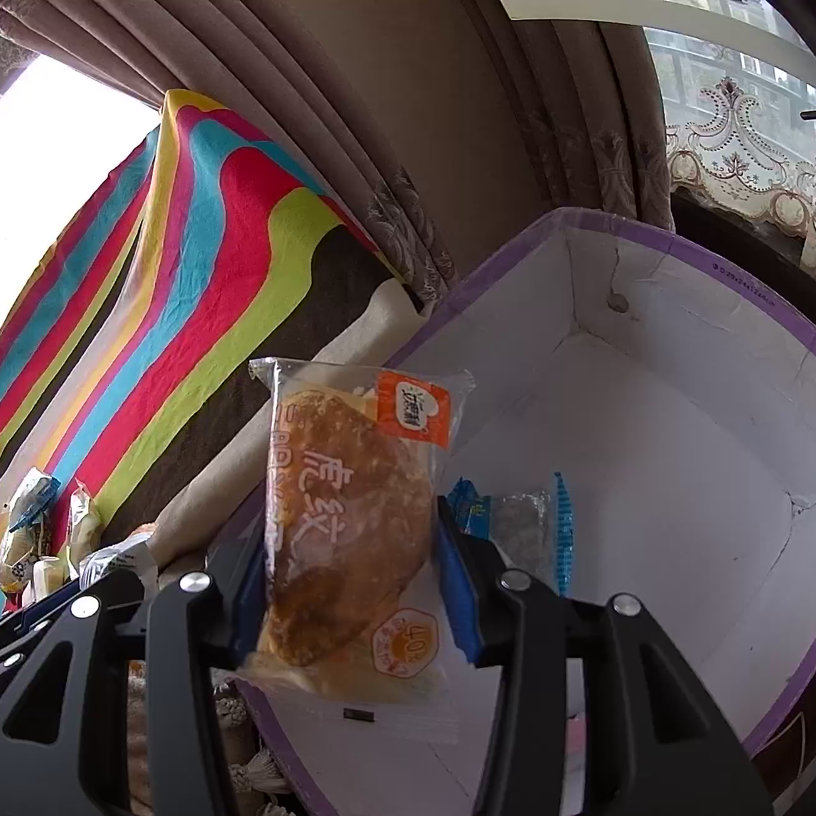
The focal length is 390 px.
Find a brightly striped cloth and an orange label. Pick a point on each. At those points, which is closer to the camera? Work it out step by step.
Brightly striped cloth: at (206, 256), depth ≈ 27.9 cm
Orange label: at (412, 409), depth ≈ 12.1 cm
Compare the depths: 12.1 < 27.9
Closer: orange label
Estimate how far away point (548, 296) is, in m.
0.226
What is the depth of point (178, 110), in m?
0.239
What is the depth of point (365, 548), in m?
0.098
